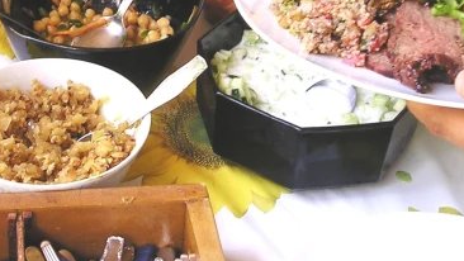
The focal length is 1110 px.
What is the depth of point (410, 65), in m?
0.80
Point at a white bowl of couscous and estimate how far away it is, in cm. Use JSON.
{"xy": [47, 127], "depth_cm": 82.3}
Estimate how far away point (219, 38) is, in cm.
88.1
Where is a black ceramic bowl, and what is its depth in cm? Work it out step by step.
Pixel: (292, 140)
Endpoints: (198, 91), (383, 172)
Size in the image = √((383 - 198)² + (172 - 91)²) = 202 px
Real size ≈ 14.9 cm
Depth = focal length × real size / size in the image = 1110 × 14.9 / 202 = 81.9 cm
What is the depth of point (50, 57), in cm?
87.5
